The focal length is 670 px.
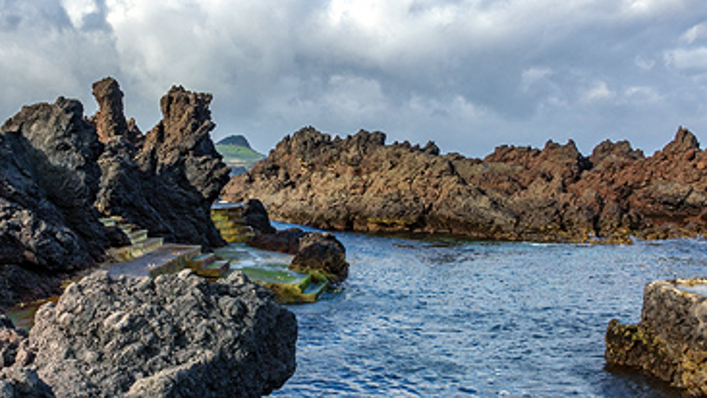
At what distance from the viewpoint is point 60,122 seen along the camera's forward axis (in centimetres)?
1449

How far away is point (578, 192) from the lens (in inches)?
2164

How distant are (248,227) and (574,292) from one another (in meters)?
16.8

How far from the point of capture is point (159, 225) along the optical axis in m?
21.2

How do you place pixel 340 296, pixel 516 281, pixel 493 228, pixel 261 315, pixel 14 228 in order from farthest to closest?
1. pixel 493 228
2. pixel 516 281
3. pixel 340 296
4. pixel 14 228
5. pixel 261 315

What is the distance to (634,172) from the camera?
2392 inches

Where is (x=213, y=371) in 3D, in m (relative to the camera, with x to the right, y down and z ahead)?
(-0.95, 1.17, 4.40)

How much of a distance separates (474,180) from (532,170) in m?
4.97

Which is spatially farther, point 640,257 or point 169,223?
point 640,257

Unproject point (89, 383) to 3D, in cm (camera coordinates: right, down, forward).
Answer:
(-161, 112, 392)

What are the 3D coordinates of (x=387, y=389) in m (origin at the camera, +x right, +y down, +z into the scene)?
(0.56, 3.17, 10.99)

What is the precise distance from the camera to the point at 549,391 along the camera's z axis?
11.3m

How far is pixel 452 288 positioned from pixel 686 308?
11803 mm

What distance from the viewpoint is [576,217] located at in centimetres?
4779

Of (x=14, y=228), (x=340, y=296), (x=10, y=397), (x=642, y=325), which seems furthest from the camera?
(x=340, y=296)

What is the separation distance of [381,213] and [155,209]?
1289 inches

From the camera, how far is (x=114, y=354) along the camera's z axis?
4234 millimetres

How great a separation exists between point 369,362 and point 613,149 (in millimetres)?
64329

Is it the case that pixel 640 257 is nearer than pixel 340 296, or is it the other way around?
pixel 340 296

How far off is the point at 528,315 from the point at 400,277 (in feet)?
27.2

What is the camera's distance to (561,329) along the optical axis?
650 inches

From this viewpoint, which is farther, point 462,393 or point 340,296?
point 340,296

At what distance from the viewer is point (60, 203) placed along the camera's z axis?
13800mm
